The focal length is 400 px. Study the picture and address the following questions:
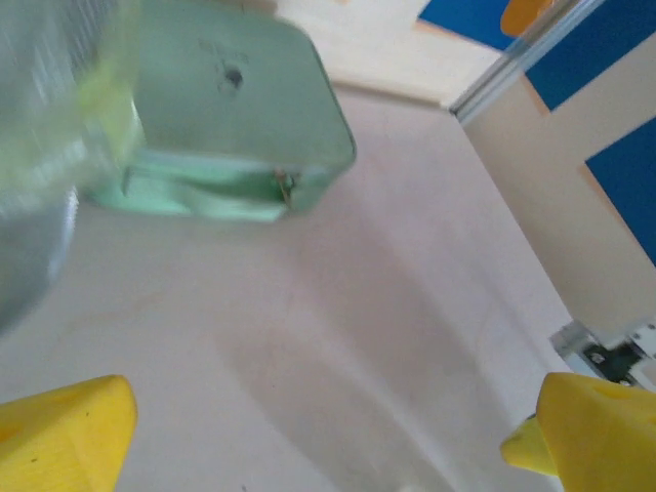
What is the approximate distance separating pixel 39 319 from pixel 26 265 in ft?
0.198

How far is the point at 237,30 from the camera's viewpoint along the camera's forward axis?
416 mm

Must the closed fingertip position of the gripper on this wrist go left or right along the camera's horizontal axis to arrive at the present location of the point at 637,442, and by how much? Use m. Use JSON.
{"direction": "right", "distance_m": 0.049}

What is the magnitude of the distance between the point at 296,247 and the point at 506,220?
1.478 feet

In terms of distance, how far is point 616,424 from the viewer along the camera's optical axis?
2.73 inches

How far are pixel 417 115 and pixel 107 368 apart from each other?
0.636 metres

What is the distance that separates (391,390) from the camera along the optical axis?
0.414m

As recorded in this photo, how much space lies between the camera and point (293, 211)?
1.485ft

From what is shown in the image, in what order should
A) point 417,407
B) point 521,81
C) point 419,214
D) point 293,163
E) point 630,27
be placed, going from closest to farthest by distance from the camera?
point 293,163 < point 417,407 < point 419,214 < point 630,27 < point 521,81

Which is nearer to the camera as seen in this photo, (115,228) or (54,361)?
(54,361)

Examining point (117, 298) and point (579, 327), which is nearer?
point (579, 327)

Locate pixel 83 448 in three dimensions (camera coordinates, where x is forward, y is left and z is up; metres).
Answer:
(0.076, 0.047, -0.039)

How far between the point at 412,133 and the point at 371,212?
231 mm

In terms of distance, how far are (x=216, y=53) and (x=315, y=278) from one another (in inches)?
9.59

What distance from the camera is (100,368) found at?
0.291 metres

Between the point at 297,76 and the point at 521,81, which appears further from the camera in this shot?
the point at 521,81

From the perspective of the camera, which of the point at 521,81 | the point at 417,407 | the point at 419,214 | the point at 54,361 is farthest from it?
the point at 521,81

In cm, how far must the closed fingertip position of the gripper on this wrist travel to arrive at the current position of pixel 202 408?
25.9

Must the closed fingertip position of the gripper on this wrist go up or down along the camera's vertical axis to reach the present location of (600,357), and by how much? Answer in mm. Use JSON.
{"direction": "down", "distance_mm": 31}

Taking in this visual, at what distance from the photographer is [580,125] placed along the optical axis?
701mm

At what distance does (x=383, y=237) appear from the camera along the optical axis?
1.711 feet

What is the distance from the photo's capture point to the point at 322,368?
0.385 metres

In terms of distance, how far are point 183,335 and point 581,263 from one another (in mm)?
689

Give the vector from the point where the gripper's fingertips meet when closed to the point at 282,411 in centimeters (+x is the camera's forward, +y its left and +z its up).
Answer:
(25.2, 4.1, -10.8)

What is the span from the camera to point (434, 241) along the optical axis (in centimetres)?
57.5

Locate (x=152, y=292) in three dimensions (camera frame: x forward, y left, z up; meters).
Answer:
(0.336, 0.148, -0.039)

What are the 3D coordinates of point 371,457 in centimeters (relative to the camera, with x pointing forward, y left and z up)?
(36.7, -3.9, -19.4)
